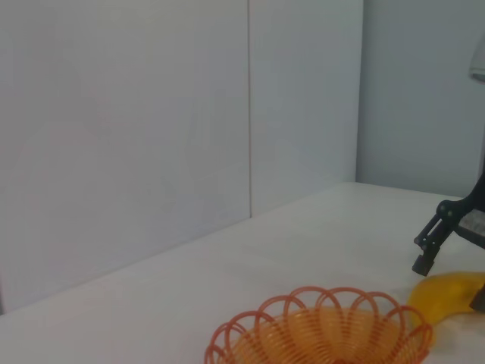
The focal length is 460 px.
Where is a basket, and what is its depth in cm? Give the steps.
Location: (323, 331)
Endpoints: (222, 325), (428, 325)
Span in pixels = 428 − 222 = 206 px
Physical span ≈ 15.3 cm
Depth = focal length × physical span ÷ span in pixels = 460 × 15.3 ÷ 206 = 34.2 cm
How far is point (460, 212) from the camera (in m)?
0.423
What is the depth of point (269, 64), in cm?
71.2
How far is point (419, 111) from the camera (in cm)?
89.2
